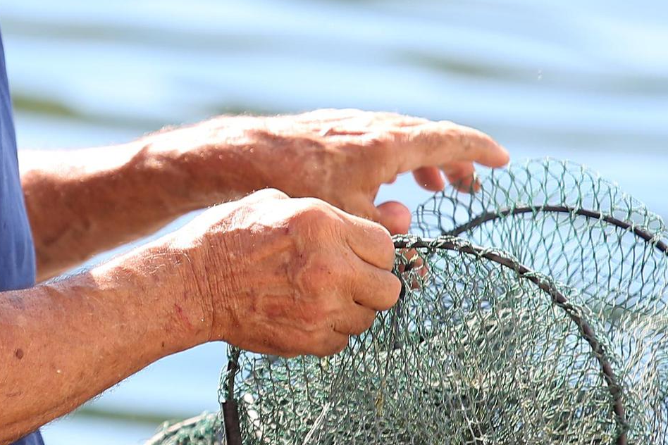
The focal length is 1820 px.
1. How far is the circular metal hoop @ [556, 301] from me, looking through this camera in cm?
roughly 107.2 centimetres
